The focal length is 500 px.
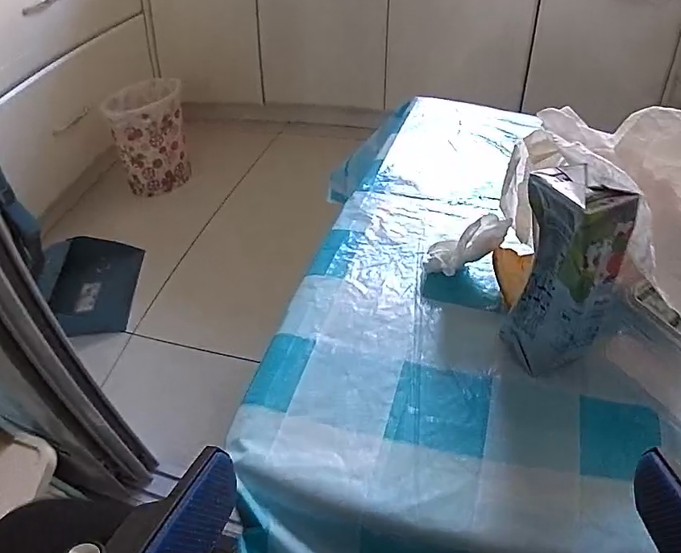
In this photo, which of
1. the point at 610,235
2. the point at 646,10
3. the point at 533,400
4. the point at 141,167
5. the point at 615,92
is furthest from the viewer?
the point at 141,167

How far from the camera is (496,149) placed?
0.497 m

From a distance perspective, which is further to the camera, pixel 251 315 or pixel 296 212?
pixel 296 212

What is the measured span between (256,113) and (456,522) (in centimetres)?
133.8

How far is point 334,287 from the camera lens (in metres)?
0.364

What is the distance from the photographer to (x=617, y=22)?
0.927 metres

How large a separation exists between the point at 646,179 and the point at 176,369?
0.852 metres

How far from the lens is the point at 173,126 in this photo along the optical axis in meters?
1.249

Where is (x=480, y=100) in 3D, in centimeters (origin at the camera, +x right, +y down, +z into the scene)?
(34.3, -45.9, 118.3)

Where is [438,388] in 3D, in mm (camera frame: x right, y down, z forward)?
(57, 66, 285)

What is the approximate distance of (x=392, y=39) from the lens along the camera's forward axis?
45.14 inches

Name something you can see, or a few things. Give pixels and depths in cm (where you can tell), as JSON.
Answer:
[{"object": "blue-checked table", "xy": [460, 434], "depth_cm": 25.8}, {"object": "white plastic bag", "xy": [678, 192], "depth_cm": 24.4}, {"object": "blue dustpan", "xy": [93, 289], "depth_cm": 101.9}, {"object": "clear plastic box", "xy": [678, 365]}, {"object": "patterned waste bin", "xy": [150, 136], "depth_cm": 119.8}, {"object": "milk carton", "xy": [569, 273]}]

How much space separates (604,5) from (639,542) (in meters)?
1.155

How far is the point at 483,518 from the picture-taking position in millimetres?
217

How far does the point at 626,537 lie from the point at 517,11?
1146 millimetres

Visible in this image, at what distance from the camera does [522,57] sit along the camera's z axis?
1074 mm

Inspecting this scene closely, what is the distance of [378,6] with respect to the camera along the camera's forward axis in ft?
3.598

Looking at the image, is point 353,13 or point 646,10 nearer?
point 646,10
